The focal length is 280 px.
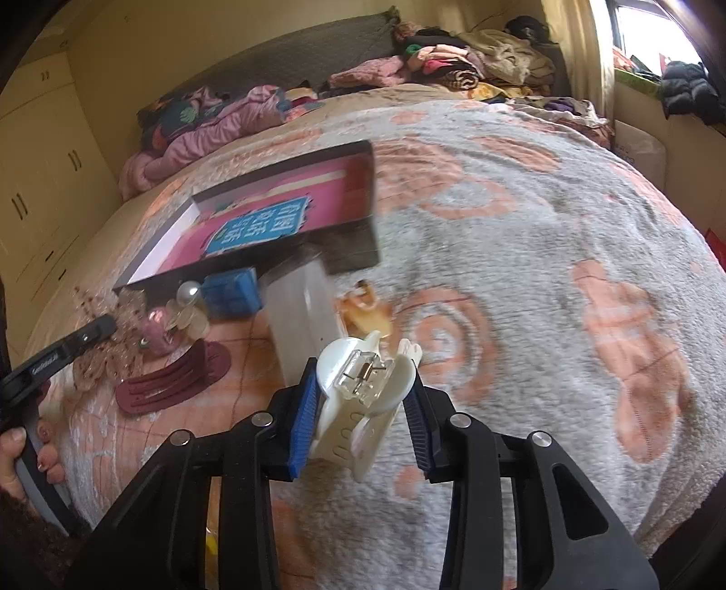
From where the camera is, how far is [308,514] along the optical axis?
0.330 ft

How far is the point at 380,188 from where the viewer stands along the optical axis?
287mm

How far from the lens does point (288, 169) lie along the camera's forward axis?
1.170 feet

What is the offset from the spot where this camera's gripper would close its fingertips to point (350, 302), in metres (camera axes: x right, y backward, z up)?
(-0.007, -0.032, 0.034)

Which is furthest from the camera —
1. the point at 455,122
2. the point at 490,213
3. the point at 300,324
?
the point at 455,122

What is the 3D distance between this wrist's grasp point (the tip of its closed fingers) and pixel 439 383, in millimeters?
39

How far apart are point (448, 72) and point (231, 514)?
1710 millimetres

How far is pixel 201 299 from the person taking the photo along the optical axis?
0.186 m

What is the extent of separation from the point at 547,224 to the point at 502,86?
5.111ft

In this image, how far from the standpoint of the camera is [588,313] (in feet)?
0.423

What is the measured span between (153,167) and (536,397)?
1725 mm

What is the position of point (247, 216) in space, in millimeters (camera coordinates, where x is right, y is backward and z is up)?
(-144, -323, 103)

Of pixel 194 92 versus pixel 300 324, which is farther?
pixel 194 92

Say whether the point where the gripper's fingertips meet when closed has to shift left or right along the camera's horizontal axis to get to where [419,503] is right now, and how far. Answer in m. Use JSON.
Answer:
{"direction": "right", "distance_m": 0.025}

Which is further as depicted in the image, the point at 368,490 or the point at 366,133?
the point at 366,133

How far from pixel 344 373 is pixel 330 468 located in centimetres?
5.5

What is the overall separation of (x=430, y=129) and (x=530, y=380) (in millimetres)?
478

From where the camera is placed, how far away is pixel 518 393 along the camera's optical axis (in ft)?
0.378

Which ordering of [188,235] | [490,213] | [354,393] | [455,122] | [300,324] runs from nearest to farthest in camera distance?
1. [354,393]
2. [300,324]
3. [490,213]
4. [188,235]
5. [455,122]

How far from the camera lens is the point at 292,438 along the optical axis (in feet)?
0.225

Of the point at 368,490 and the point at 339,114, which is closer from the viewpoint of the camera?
the point at 368,490

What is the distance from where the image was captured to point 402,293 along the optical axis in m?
0.175

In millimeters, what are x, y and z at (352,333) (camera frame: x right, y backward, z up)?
(-5, -162, -21)

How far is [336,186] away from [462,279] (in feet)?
0.703

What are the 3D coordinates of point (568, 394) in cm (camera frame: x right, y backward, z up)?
(10.4, -10.4, -4.8)

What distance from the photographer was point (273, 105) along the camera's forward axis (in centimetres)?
94.4

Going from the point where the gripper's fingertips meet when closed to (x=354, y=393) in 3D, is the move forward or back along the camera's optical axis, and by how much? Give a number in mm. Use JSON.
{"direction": "back", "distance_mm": 31}
